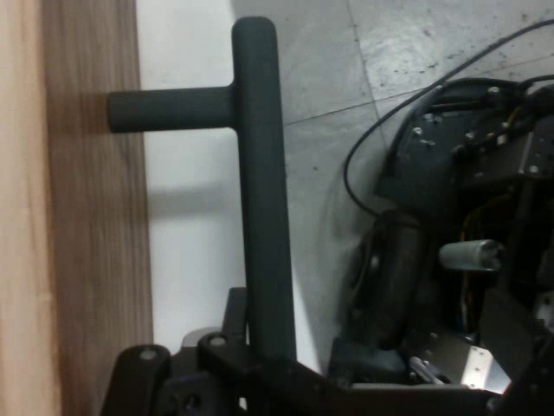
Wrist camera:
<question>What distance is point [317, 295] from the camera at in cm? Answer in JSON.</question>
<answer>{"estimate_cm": 69.8}</answer>
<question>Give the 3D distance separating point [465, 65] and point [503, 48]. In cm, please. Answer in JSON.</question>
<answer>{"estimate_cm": 6.5}</answer>
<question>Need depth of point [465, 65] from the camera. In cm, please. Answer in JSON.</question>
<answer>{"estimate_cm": 74.7}</answer>
